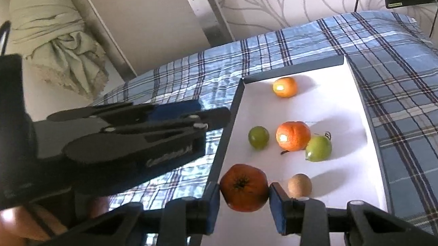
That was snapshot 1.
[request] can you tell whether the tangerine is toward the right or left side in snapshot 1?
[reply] Right.
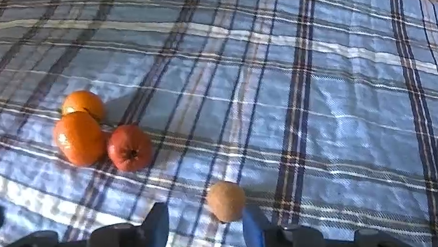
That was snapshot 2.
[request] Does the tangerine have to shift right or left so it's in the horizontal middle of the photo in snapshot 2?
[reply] Right.
